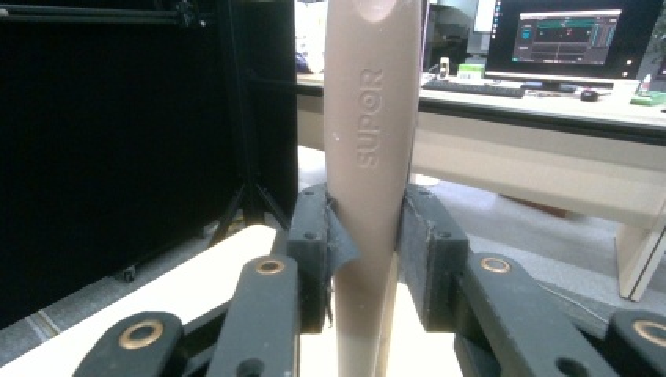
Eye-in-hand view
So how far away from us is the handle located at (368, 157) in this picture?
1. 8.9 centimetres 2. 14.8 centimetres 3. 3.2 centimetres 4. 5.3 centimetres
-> 1.
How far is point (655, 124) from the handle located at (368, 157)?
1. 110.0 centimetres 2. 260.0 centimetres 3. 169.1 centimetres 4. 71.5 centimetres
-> 1.
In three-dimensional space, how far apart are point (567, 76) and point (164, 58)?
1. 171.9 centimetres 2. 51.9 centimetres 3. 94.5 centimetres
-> 1.
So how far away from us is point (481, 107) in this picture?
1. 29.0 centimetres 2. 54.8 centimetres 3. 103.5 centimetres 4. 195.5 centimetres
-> 3.
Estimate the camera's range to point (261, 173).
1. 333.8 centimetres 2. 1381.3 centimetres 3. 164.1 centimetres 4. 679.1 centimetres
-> 3.
